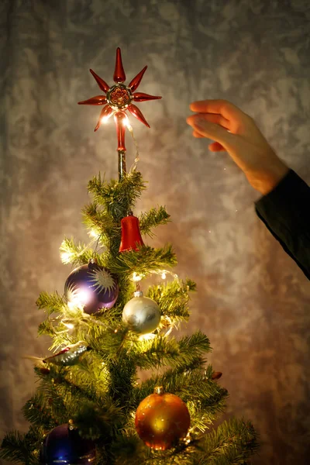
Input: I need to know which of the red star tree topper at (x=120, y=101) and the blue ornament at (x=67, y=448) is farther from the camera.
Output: That would be the red star tree topper.
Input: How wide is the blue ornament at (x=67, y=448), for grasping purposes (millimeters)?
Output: About 76 mm.
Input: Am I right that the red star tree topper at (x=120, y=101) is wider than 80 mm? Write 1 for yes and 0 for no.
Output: 1
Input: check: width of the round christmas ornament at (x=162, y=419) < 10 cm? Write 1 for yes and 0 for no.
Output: 1
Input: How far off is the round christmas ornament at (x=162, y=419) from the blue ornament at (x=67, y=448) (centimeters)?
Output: I'd say 14.1 cm.
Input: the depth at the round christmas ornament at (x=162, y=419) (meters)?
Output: I'd say 0.719 m.
